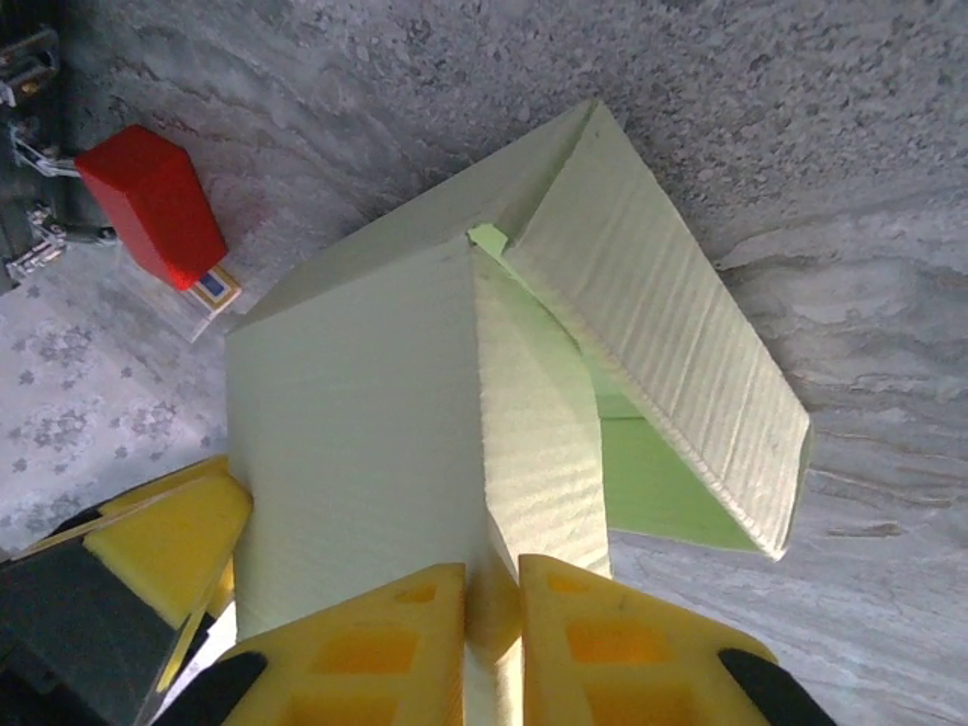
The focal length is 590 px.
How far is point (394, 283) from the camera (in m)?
0.11
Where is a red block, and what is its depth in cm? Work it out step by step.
Position in the image: (152, 204)
Edge pixels: (115, 135), (205, 276)
Apparent size = √((205 - 115)² + (276 - 135)²) = 167 px
Real size ≈ 6.6 cm
Distance from the camera = focal length · real size / apparent size = 590 · 6.6 / 167 = 23.3 cm
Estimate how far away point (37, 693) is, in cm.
16.1
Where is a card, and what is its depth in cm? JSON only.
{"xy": [217, 285], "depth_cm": 29.7}
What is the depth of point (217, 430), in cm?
66.9
